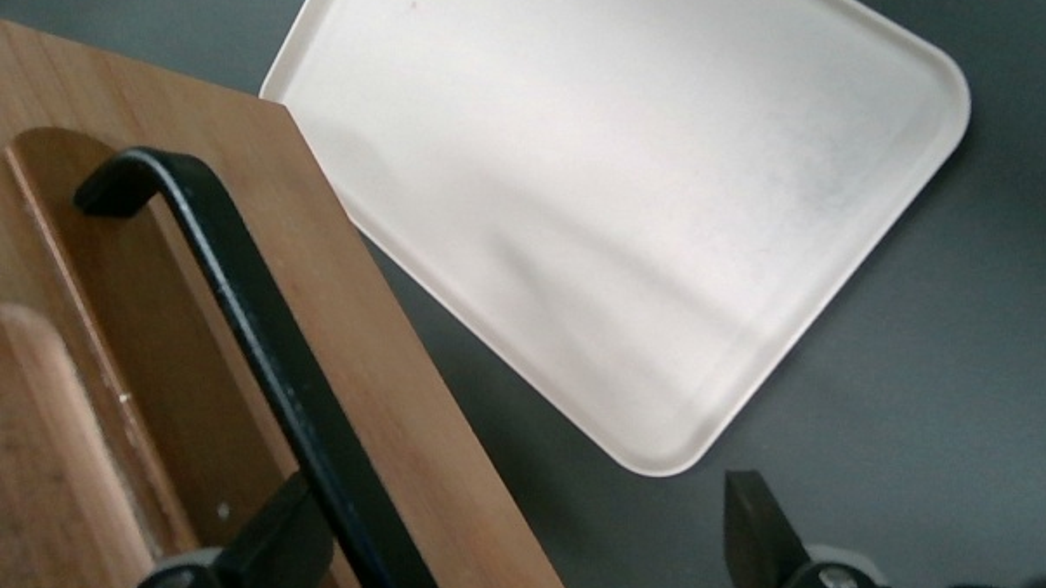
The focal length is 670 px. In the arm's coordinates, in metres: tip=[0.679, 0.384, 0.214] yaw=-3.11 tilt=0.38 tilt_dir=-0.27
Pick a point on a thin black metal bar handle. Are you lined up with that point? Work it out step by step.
Thin black metal bar handle: pixel (399, 585)
Going straight down, the gripper lands at: (699, 337)
Offset right in the picture ~ -0.006 m
Offset up in the picture ~ -0.007 m
Picture right, in the arm's axes = (cos(yaw), sin(yaw)) = (cos(-3.11), sin(-3.11)) = (-1.000, -0.032)
Picture up, in the arm's axes = (-sin(yaw), cos(yaw)) = (0.032, -1.000)
Move = offset right * picture right + offset up * picture up = -0.006 * (-1.000, -0.032) + (-0.007) * (0.032, -1.000) = (0.006, 0.007) m
New position = tip + move = (0.679, 0.384) + (0.006, 0.007) = (0.685, 0.391) m
Length of the move = sqrt(0.006**2 + 0.007**2) = 0.009 m
Lined up (within 0.02 m)? 0.009 < 0.02, so yes
